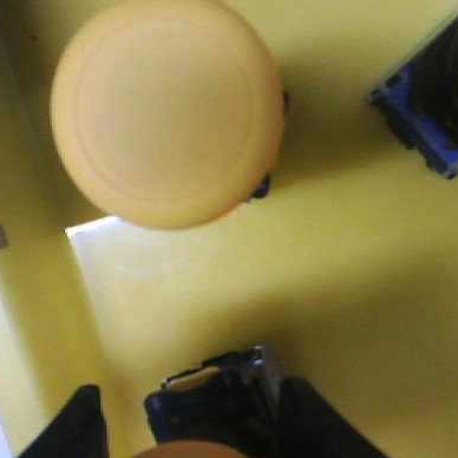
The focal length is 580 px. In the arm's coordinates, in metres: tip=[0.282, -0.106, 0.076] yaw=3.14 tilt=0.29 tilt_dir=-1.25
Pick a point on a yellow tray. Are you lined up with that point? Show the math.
Yellow tray: at (400, 286)
Going straight down, the gripper lands at: (200, 429)
Error right in the picture ~ 0.054 m
Error up in the picture ~ 0.020 m
Picture right, in the arm's axes = (cos(yaw), sin(yaw)) = (cos(3.14), sin(3.14)) = (-1.000, 0.002)
Picture up, in the arm's axes = (-sin(yaw), cos(yaw)) = (-0.002, -1.000)
Move = error right * picture right + error up * picture up = 0.054 * (-1.000, 0.002) + 0.020 * (-0.002, -1.000) = (-0.054, -0.020) m
Target = tip + move = (0.282, -0.106) + (-0.054, -0.020) = (0.228, -0.126) m
Distance to move = sqrt((-0.054)**2 + (-0.020)**2) = 0.058 m
Lined up (within 0.02 m)? 0.058 >= 0.02, so no
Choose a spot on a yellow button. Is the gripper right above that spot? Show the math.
Yellow button: at (168, 115)
Going straight down, the gripper lands at: (200, 429)
Error right in the picture ~ -0.003 m
Error up in the picture ~ 0.059 m
Picture right, in the arm's axes = (cos(yaw), sin(yaw)) = (cos(3.14), sin(3.14)) = (-1.000, 0.002)
Picture up, in the arm's axes = (-sin(yaw), cos(yaw)) = (-0.002, -1.000)
Move = error right * picture right + error up * picture up = -0.003 * (-1.000, 0.002) + 0.059 * (-0.002, -1.000) = (0.003, -0.059) m
Target = tip + move = (0.282, -0.106) + (0.003, -0.059) = (0.285, -0.165) m
Distance to move = sqrt(0.003**2 + (-0.059)**2) = 0.059 m
Lined up (within 0.02 m)? 0.059 >= 0.02, so no
